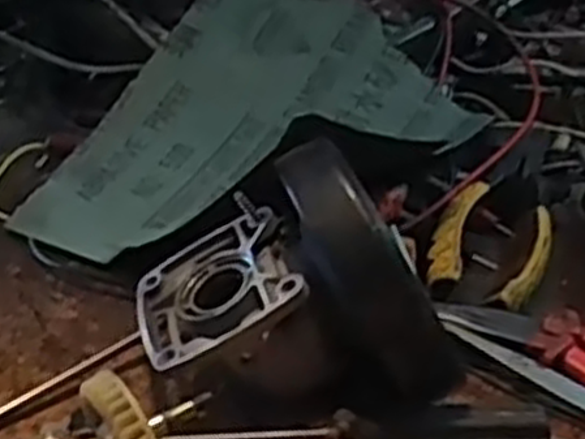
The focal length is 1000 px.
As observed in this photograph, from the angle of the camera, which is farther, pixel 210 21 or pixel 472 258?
pixel 210 21

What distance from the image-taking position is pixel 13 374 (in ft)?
1.351

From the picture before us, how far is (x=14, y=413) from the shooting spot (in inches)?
15.21

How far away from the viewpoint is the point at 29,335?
0.436 metres

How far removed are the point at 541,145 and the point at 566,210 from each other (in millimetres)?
40

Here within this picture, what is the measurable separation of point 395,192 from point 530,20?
296 millimetres

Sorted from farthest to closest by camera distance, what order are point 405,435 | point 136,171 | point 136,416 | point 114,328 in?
point 136,171 → point 114,328 → point 405,435 → point 136,416

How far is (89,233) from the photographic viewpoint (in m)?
0.489

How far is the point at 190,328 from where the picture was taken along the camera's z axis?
38.0 centimetres

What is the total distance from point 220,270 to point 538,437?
5.23 inches

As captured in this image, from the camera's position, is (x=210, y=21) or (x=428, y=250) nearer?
(x=428, y=250)

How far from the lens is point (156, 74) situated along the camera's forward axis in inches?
22.54

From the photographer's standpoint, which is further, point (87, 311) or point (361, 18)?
point (361, 18)

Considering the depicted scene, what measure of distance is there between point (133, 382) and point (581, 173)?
288 millimetres

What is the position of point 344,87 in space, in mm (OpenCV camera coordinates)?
(29, -74, 565)

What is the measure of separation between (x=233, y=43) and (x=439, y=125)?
0.127m

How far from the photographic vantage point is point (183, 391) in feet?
1.321

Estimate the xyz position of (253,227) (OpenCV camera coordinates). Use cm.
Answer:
(-1.6, 0.3, 40.4)

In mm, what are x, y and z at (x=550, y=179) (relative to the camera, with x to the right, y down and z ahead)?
(142, -22, 566)

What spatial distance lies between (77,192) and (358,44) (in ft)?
0.607

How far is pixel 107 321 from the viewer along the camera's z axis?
445 mm

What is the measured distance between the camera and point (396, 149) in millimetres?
440

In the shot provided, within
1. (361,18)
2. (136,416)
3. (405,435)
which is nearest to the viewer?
(136,416)
